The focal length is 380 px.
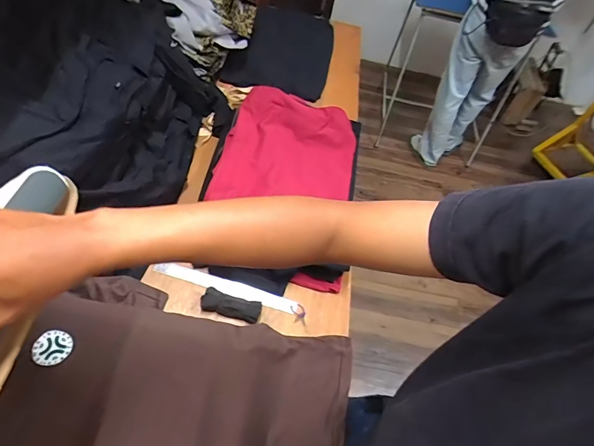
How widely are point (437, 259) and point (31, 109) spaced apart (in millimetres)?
690

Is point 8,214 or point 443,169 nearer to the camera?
point 8,214

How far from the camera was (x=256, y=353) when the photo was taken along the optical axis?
69.1 cm

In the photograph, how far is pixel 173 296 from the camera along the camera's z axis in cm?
81.0

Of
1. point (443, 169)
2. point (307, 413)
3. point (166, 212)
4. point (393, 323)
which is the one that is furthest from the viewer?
point (443, 169)

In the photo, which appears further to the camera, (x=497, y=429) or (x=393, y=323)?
(x=393, y=323)

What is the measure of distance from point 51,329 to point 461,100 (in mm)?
2206

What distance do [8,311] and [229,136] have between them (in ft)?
2.451

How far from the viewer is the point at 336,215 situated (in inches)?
15.56

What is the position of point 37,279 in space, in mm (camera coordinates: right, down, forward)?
(-201, 44, 292)

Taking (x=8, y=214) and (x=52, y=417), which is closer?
(x=8, y=214)

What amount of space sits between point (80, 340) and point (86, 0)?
27.29 inches

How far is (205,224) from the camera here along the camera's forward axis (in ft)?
1.180

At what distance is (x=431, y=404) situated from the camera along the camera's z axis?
0.369 metres

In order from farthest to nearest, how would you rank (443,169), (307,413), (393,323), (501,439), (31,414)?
(443,169) > (393,323) > (307,413) > (31,414) > (501,439)

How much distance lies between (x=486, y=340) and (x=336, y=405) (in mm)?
485

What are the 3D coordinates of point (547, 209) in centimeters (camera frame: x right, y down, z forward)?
(18.1, -1.0, 27.2)

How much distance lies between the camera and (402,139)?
2481 mm

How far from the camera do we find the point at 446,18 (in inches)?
81.25

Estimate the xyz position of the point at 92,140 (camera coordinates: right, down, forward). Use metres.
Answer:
(-0.362, -0.146, 0.666)

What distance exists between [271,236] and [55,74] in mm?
598

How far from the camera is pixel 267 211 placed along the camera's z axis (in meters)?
0.388

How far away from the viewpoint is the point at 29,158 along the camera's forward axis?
23.49 inches
